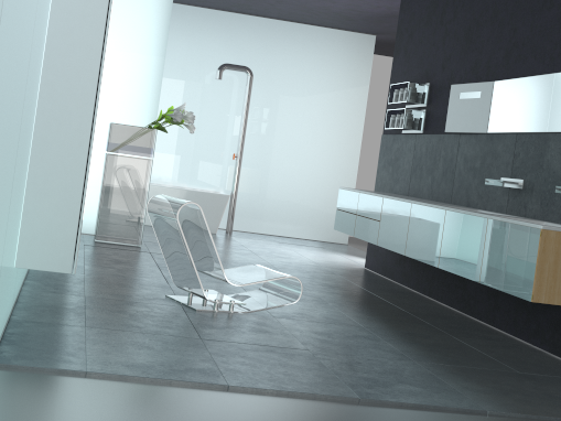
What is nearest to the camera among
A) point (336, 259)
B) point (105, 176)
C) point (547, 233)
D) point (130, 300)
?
point (547, 233)

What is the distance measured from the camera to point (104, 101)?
1274 cm

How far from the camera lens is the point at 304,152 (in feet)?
56.6

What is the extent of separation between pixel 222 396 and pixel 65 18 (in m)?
2.70

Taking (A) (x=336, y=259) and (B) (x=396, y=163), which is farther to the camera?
(A) (x=336, y=259)

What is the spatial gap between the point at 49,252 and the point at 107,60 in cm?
674

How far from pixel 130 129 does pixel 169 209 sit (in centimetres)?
442

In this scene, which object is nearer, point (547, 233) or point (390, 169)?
point (547, 233)

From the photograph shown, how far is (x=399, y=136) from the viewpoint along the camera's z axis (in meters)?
12.8

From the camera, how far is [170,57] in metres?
16.7

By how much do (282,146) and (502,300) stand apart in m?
8.35

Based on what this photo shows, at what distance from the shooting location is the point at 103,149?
12785 millimetres

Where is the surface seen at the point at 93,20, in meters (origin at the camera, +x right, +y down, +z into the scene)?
(-1.24, -1.25, 6.35)

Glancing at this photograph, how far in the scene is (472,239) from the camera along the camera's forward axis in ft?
27.2

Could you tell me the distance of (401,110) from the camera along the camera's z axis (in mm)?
12296

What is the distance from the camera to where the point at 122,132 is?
12.0m

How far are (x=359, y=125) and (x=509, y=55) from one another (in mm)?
7699

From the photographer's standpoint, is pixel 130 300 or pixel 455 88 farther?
pixel 455 88

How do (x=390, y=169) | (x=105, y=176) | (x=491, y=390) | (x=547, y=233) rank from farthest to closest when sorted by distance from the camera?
(x=390, y=169) > (x=105, y=176) > (x=547, y=233) > (x=491, y=390)

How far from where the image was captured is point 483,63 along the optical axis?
10.4 metres

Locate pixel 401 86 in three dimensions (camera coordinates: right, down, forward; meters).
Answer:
(1.55, -1.59, 12.55)

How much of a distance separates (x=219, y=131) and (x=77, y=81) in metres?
10.6

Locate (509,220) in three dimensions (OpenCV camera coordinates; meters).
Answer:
(1.77, 0.08, 7.64)
